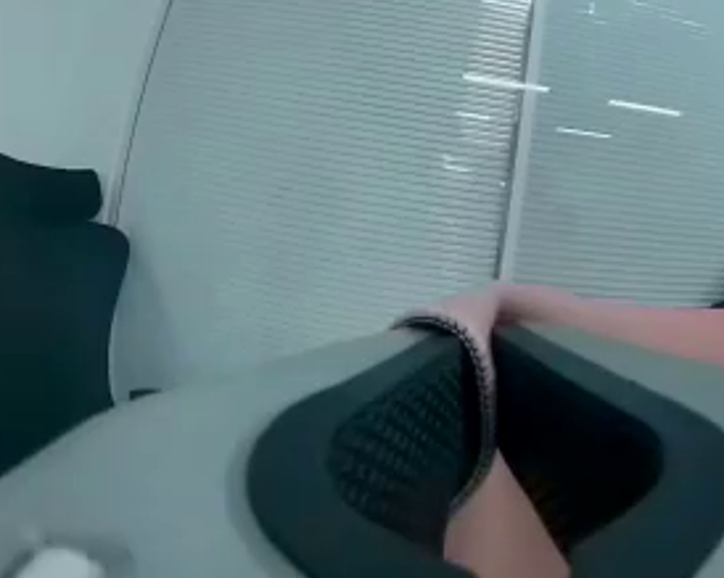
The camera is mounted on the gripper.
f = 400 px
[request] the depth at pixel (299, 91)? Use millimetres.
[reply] Estimated at 975 mm.
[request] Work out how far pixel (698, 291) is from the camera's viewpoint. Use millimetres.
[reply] Its depth is about 896 mm.
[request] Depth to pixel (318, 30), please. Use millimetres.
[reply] That's 930 mm.
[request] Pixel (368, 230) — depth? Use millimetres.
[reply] About 1018 mm.
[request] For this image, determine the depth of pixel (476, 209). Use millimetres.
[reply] Estimated at 958 mm.
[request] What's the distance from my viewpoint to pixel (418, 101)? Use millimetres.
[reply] The depth is 923 mm.
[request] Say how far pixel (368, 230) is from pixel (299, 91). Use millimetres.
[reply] My estimate is 410 mm.
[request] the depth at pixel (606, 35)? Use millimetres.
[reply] 778 mm, roughly.
